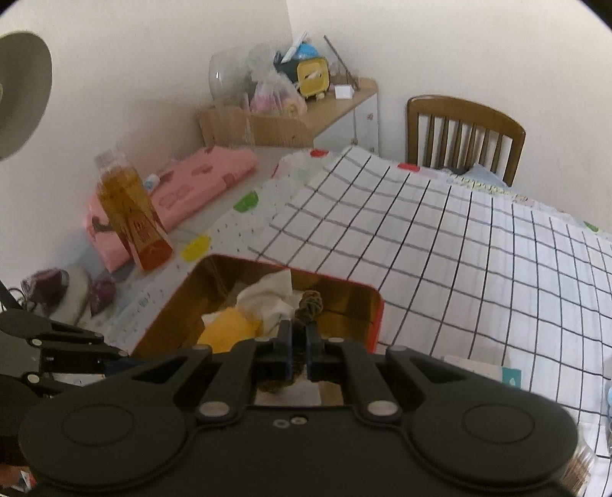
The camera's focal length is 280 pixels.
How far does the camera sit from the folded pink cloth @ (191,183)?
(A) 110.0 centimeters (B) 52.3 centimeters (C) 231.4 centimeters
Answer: B
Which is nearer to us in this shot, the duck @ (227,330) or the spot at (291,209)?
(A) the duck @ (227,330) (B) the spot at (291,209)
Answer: A
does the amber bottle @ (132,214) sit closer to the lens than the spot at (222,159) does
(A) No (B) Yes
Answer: B
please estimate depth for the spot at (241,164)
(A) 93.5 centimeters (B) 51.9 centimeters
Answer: B
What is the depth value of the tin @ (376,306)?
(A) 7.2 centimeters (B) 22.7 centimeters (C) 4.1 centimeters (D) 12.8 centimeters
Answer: B
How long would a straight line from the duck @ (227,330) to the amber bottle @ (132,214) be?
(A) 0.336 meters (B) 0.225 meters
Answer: B
